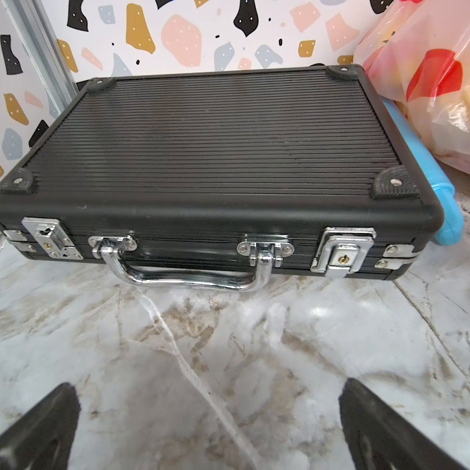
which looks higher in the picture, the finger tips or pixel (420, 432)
In the picture, the finger tips appear higher than pixel (420, 432).

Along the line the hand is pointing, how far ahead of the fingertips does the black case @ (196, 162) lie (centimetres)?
Approximately 12.4 cm.

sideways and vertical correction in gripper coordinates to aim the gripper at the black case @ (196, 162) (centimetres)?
Shift 0.9 cm left and 5.3 cm up.

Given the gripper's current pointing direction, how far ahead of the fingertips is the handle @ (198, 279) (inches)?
It's 3.5 in.

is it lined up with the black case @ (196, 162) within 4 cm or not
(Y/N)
N

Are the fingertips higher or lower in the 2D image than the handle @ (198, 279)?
In the 2D image, the fingertips appear lower than the handle @ (198, 279).

